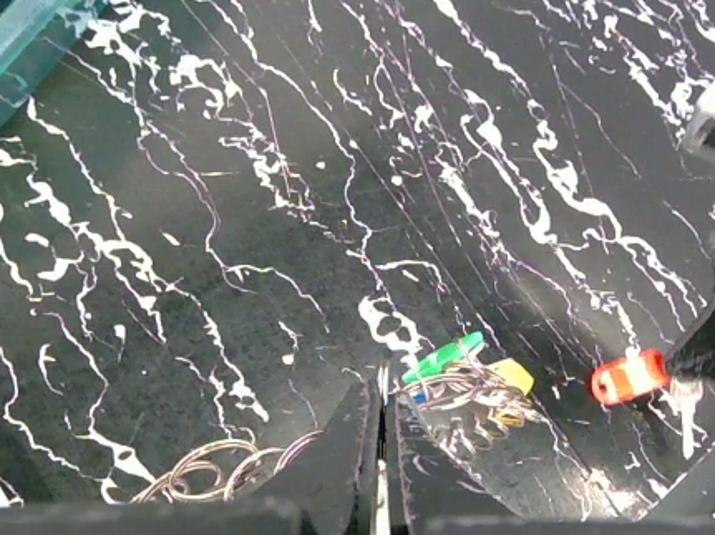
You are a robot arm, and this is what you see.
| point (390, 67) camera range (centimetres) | 44.9 |
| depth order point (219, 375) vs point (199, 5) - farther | point (199, 5) |
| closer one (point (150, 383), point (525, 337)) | point (150, 383) |
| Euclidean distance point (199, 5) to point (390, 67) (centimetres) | 12.9 |
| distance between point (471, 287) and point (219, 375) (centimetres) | 16.0 |
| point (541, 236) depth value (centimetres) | 42.3 |
